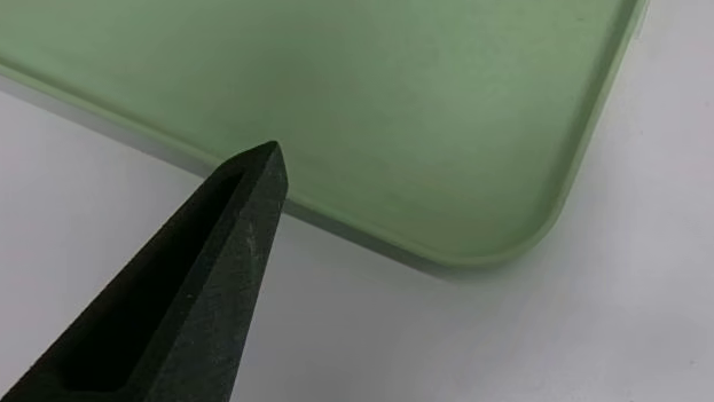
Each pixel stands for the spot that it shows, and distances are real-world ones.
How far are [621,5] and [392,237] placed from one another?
0.126 metres

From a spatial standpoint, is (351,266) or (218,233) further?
(351,266)

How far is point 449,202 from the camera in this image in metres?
0.258

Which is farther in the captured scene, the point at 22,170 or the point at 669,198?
the point at 22,170

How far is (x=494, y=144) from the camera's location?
0.262m

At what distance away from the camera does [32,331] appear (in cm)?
26.2

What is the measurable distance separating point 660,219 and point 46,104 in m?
0.218

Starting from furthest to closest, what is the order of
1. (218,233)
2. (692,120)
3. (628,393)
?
1. (692,120)
2. (628,393)
3. (218,233)

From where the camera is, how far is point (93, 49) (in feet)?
0.921

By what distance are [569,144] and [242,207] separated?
0.179 meters

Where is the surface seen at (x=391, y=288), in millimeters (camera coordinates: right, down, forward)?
(12, 30, 255)

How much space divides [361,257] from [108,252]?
8.3 cm

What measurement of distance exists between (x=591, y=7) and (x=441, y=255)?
11.2 cm

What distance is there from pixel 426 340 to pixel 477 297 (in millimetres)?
22

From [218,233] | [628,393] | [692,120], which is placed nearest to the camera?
[218,233]

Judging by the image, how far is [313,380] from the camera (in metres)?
0.250

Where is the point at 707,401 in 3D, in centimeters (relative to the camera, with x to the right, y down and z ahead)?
(11.9, 6.9, 23.7)

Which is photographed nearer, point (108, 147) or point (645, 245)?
point (645, 245)

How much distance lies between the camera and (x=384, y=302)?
0.254 m

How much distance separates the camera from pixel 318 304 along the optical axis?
256mm

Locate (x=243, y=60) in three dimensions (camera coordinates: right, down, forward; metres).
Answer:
(-0.039, -0.050, 0.276)

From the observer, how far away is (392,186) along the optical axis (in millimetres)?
261

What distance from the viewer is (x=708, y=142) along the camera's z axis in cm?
25.8
